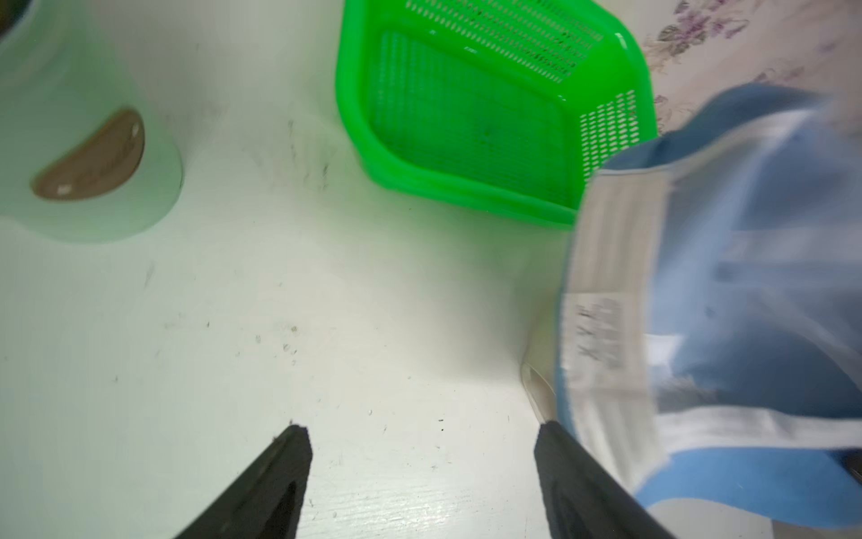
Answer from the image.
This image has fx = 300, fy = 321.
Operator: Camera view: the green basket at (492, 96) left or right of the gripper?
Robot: right
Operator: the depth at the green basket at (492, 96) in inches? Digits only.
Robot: 15.5
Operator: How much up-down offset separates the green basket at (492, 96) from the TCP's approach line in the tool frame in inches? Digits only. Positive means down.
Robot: -3.7
